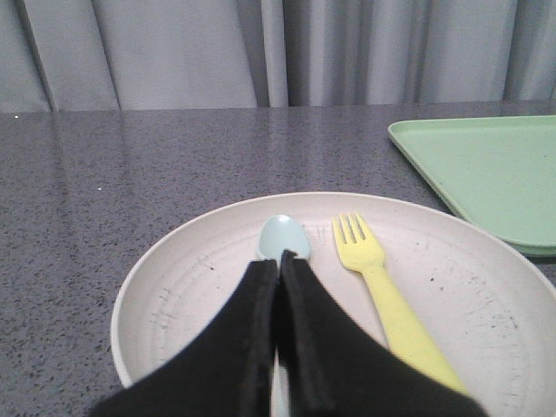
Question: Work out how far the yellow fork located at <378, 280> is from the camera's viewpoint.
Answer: 24.1 cm from the camera.

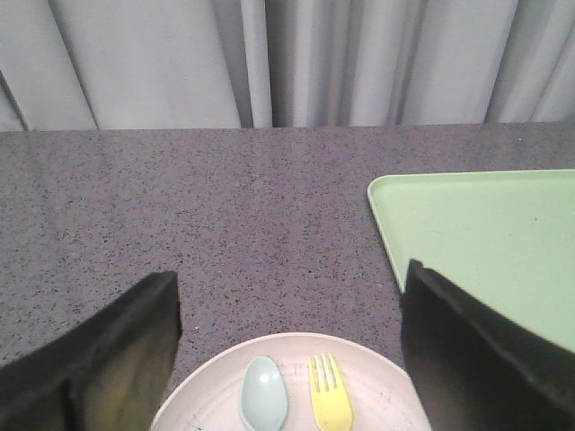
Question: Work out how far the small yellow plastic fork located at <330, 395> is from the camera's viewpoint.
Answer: 30.9 cm from the camera.

